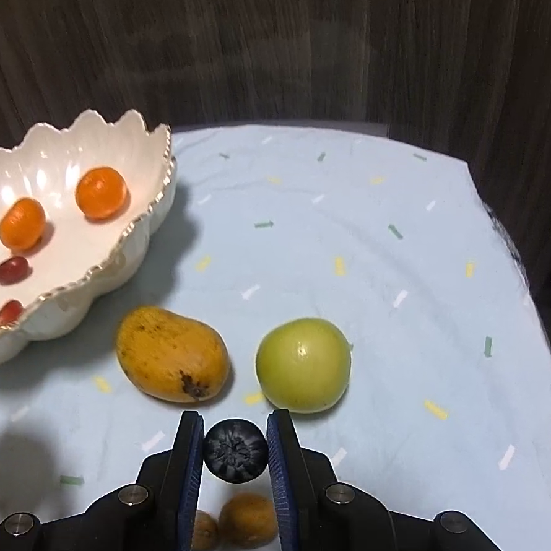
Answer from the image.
If a scanner moves across this frame left to right, which of the green round fruit @ column 303, row 364 or the yellow mango gets scanned earlier? the yellow mango
If the yellow mango were pushed a little toward the right edge of the frame, would it get farther from the centre? no
